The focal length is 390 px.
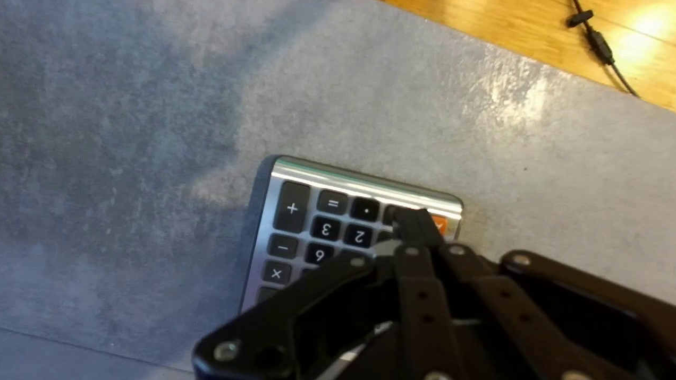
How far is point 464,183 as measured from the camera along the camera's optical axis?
0.692ft

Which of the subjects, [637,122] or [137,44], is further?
[637,122]

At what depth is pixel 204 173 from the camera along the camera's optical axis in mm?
201

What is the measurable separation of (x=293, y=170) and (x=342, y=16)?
0.078 metres

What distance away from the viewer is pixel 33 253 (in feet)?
0.672

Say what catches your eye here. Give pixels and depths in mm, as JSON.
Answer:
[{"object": "buttons", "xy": [358, 235], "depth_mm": 200}]

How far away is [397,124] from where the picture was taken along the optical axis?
0.662 ft

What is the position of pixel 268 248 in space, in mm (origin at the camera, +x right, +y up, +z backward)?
(-35, -30, -197)

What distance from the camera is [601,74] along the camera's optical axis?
203 millimetres

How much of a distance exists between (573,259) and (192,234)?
0.704ft

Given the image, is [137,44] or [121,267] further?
[121,267]

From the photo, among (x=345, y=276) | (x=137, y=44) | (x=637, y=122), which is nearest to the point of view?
(x=345, y=276)

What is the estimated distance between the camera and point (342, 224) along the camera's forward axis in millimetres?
198

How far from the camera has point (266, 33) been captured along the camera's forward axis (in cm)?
18.9

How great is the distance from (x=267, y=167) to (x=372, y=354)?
13.3cm

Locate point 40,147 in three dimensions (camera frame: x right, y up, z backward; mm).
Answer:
(-147, 21, -194)

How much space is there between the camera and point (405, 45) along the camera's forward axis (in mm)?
194

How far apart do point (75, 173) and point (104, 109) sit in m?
0.037
